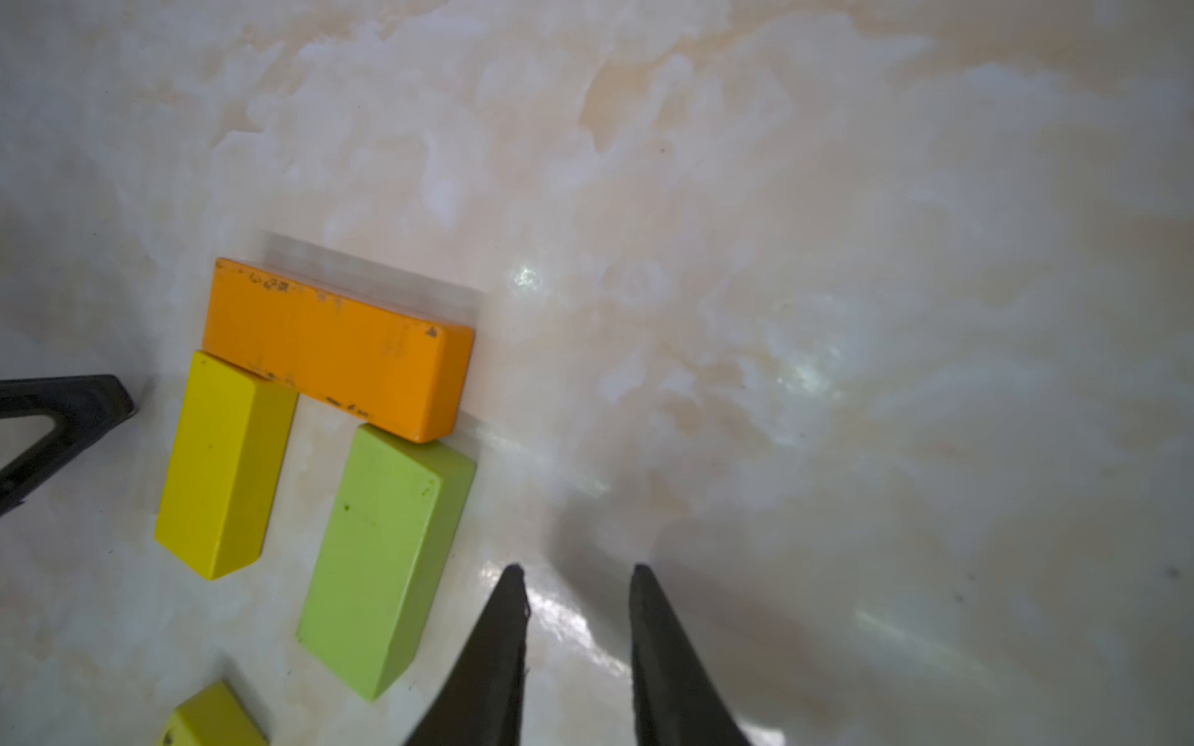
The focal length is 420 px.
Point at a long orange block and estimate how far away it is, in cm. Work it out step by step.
Position in the image: (367, 359)
Opposite edges: (318, 399), (348, 296)
Size in the image = sqrt((348 - 318)^2 + (399 - 296)^2) = 107 px
True size: about 2.8 cm
Distance = focal length * true size / size in the image = 420 * 2.8 / 107 = 11.0 cm
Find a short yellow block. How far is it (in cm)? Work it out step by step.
Position in the image: (238, 410)
Opposite edges: (199, 573), (246, 371)
Size in the image = sqrt((246 - 199)^2 + (573 - 371)^2) = 207 px
True size: about 6.1 cm
Distance = focal length * true size / size in the image = 420 * 6.1 / 207 = 12.4 cm
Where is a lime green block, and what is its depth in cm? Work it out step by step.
Position in the image: (404, 485)
Opposite edges: (341, 678), (417, 444)
Size in the image = sqrt((417 - 341)^2 + (678 - 444)^2) = 246 px
True size: about 6.2 cm
Distance = focal length * true size / size in the image = 420 * 6.2 / 246 = 10.6 cm
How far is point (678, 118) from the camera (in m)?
0.101
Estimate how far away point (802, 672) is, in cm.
9.0
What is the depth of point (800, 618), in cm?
9.0
